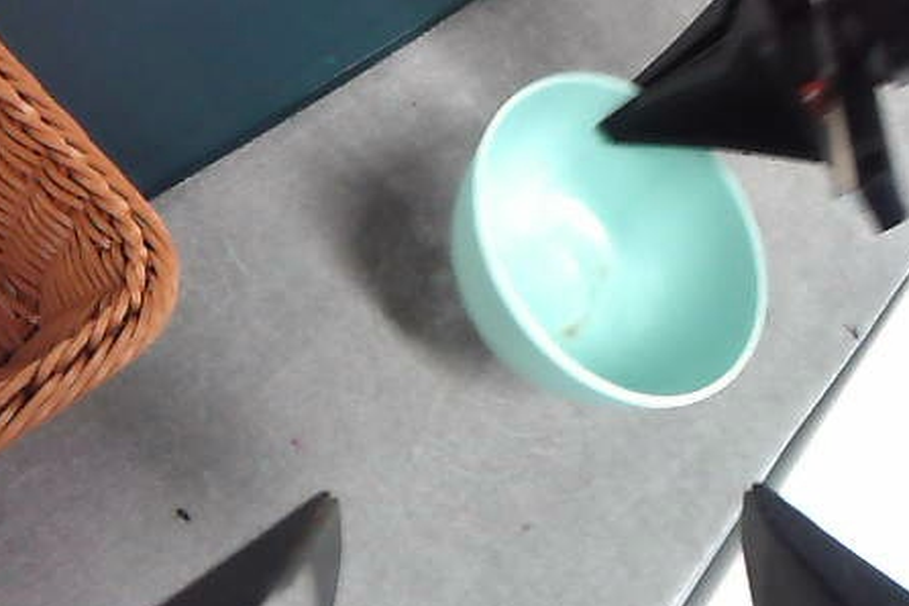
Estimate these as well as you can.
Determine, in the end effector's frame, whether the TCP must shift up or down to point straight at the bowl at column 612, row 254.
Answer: down
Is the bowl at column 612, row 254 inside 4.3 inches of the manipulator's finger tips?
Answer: no
